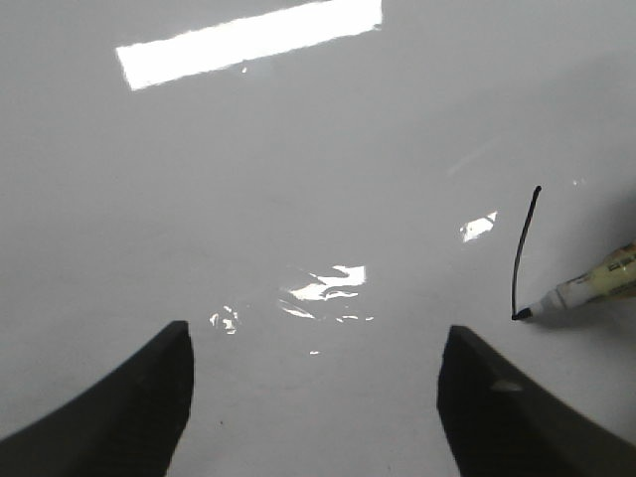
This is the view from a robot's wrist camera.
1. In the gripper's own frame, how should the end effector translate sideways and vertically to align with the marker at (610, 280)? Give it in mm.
right: 161, down: 54
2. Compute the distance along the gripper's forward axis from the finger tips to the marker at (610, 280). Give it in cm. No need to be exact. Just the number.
14
